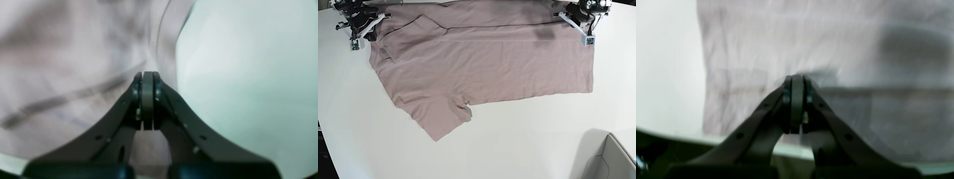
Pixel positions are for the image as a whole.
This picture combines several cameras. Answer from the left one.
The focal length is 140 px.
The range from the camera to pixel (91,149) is 5.2 cm.
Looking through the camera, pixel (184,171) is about 3.8 cm away.
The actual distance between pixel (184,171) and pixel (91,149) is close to 3.6 cm.
